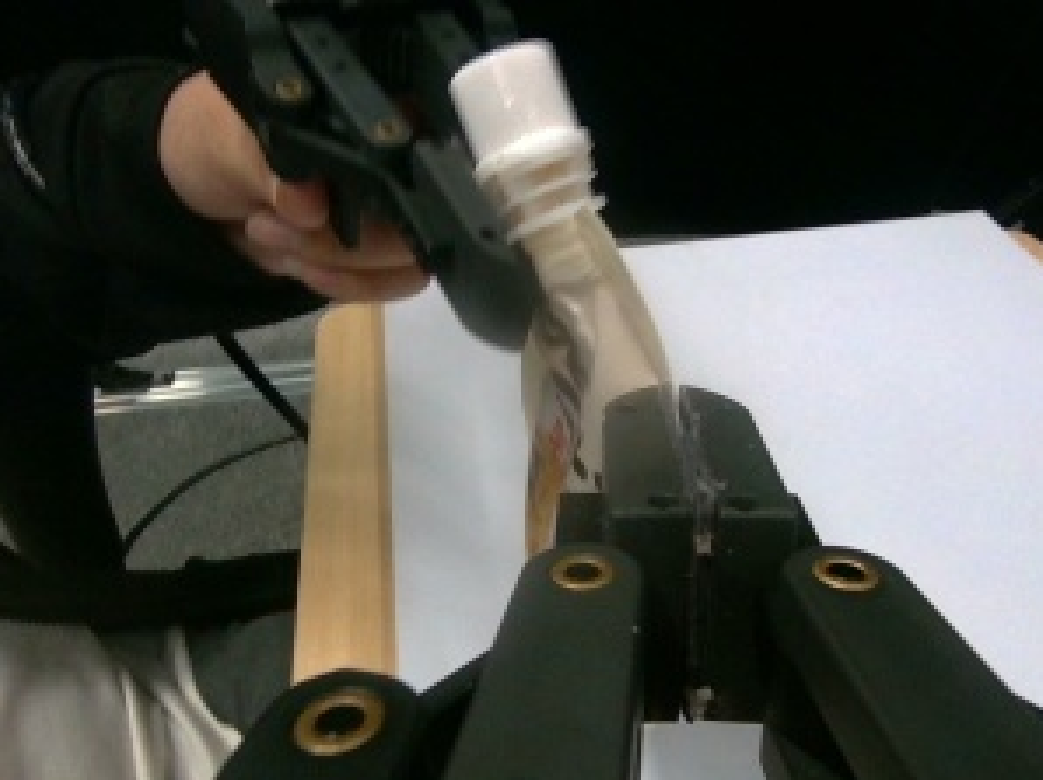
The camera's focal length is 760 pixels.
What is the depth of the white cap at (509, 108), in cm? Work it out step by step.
Real span: about 2.2 cm
Opposite edges: (466, 124), (564, 89)
Span in pixels = sqrt((564 - 466)^2 + (124 - 89)^2) = 104 px
Depth = focal length * real span / span in pixels = 760 * 2.2 / 104 = 16.1 cm
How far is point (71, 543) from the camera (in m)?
0.52
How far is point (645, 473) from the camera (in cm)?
8.9
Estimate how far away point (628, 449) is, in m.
0.10
